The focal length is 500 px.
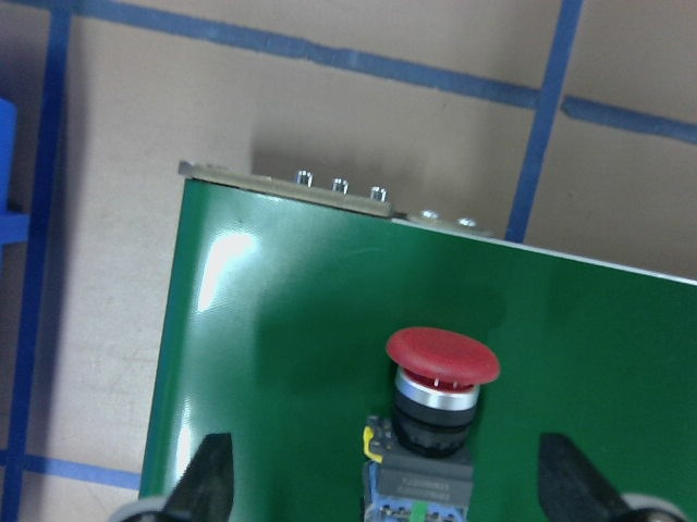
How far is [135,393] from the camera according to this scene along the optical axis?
272mm

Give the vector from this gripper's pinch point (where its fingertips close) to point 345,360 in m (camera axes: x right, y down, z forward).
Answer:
(-0.015, -0.019, 0.037)

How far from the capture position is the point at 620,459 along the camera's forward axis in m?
0.20

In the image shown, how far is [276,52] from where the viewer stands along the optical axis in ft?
0.81

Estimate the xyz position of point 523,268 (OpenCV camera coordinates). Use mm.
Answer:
(66, 2, 193)

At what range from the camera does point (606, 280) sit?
0.19 metres

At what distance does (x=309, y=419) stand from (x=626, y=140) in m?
0.20

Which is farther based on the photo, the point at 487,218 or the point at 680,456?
the point at 487,218

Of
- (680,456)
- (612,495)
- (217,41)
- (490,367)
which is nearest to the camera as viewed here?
(612,495)

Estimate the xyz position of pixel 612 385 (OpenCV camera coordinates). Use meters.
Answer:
(0.104, 0.049, 0.201)

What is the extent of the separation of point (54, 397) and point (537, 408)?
0.24 m

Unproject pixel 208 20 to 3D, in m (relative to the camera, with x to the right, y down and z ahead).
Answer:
(-0.069, -0.117, 0.243)

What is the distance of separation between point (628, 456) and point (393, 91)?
0.19 meters

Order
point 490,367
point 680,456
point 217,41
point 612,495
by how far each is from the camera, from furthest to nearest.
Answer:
point 217,41 > point 680,456 > point 490,367 > point 612,495

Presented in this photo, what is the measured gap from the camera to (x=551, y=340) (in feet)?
0.65

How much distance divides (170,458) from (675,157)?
10.84 inches

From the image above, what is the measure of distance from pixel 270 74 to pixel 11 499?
0.27 m

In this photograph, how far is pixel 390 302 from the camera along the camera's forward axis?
0.637ft

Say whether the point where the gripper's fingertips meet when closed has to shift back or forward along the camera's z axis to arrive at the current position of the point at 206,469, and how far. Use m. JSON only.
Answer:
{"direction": "back", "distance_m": 0.037}

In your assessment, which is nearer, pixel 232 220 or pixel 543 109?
pixel 232 220

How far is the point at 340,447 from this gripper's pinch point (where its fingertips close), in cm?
4.8

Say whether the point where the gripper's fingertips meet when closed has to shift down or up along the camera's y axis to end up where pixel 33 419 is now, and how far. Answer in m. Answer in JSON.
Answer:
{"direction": "down", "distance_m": 0.028}

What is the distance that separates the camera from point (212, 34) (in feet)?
0.80

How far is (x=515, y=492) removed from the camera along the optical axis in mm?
206

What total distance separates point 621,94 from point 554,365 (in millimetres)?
144

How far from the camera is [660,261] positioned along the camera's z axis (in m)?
0.26

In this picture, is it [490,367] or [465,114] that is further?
[465,114]
